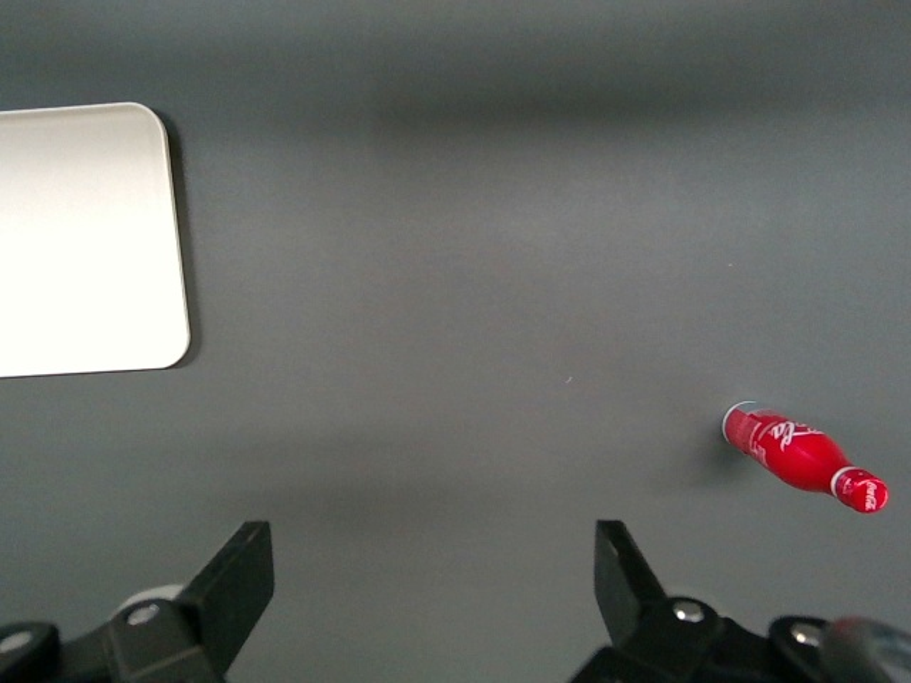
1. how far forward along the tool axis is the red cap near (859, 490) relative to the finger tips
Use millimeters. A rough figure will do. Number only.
212
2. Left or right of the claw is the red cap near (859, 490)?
right
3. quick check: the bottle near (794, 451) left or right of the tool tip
right
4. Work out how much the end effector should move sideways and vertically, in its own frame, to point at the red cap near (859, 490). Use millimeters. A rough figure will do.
right: 282, down: 76
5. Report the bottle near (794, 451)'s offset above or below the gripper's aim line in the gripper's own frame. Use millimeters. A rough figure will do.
down: 70
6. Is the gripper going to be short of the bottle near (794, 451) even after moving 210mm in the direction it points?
yes
